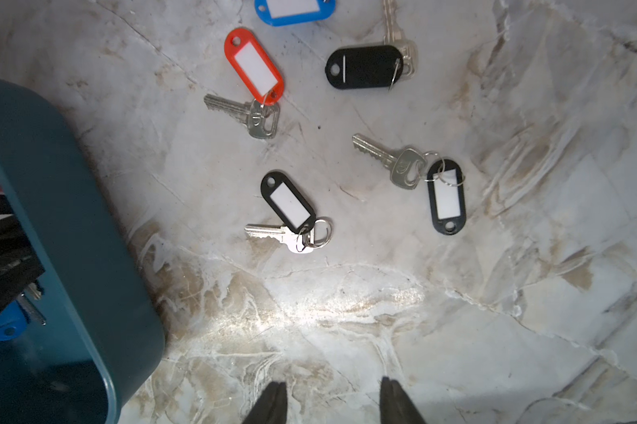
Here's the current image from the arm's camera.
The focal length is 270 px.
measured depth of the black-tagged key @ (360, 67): 17.1 cm
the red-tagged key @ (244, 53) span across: 2.2 cm
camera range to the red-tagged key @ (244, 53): 17.6 cm
